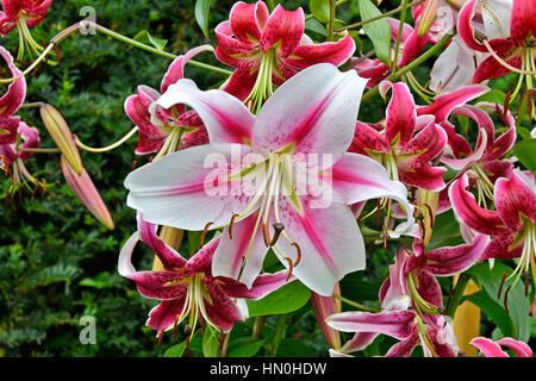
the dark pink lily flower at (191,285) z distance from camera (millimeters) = 768
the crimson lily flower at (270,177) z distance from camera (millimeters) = 700
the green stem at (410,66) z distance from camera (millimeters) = 744
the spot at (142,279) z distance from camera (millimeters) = 748
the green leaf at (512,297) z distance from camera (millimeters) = 830
